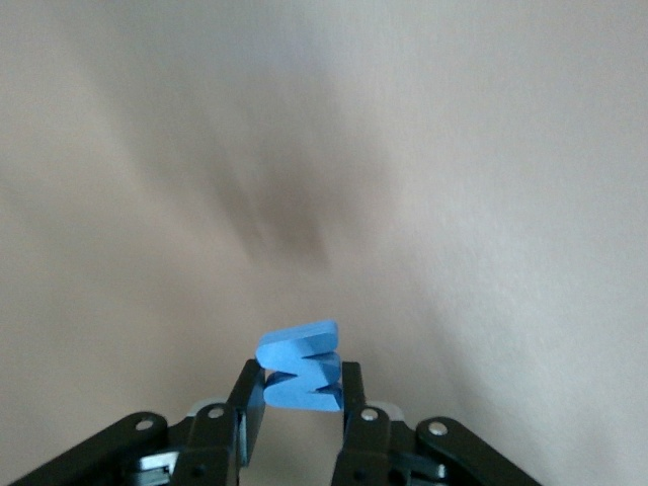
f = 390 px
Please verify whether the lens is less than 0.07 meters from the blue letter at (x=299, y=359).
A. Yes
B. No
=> B
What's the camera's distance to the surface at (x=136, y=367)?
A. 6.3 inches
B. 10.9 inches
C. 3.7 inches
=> B
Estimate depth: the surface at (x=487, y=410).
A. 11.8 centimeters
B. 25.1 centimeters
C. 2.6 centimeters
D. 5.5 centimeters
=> B
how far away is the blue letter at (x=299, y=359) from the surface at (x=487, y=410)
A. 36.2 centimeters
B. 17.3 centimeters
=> B
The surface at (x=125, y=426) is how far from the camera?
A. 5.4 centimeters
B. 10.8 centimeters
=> B
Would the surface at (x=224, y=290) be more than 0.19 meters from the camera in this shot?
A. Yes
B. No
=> A
